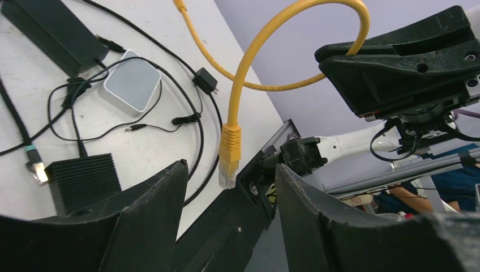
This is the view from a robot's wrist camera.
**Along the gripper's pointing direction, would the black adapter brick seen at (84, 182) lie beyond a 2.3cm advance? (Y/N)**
Y.

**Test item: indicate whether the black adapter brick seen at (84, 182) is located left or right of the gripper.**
Left.

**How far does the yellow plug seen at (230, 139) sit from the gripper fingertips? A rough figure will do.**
~2cm.

